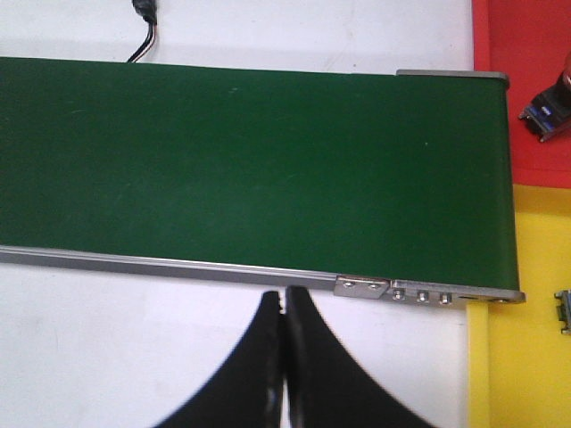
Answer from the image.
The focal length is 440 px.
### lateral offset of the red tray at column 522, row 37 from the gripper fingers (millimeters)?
Should be 215 mm to the right.

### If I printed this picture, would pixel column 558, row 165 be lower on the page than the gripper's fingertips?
No.

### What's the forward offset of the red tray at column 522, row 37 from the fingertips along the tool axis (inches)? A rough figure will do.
Estimated 13 in.

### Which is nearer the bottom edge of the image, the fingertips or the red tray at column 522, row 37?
The fingertips are nearer the bottom of the image than the red tray at column 522, row 37.

